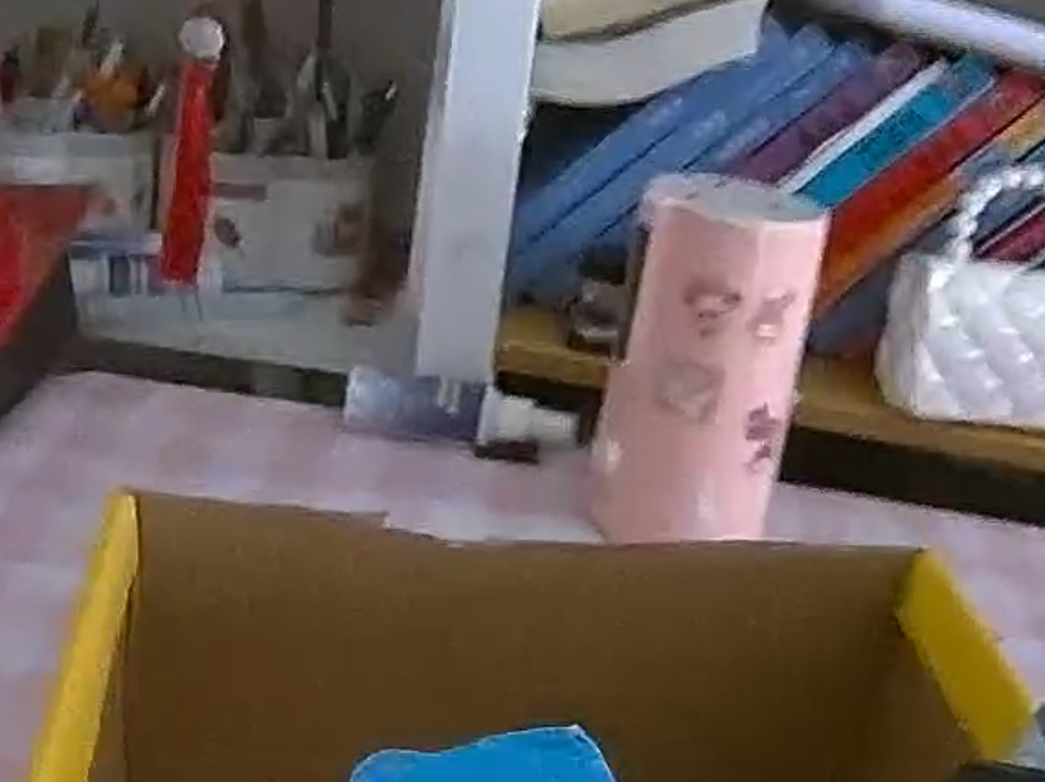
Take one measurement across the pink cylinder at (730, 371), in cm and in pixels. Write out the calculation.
Actual size: about 7.7 cm
Opposite edges: (625, 350), (796, 384)
Size in the image = sqrt((796 - 625)^2 + (384 - 350)^2) = 174 px
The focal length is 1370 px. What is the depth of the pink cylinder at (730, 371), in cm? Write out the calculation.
Depth = focal length * actual size / size in the image = 1370 * 7.7 / 174 = 60.6 cm
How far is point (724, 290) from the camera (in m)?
0.57
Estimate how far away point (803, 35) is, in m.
0.72
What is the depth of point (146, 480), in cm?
62.5
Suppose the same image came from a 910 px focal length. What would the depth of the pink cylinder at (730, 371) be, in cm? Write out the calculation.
Depth = focal length * actual size / size in the image = 910 * 7.7 / 174 = 40.3 cm
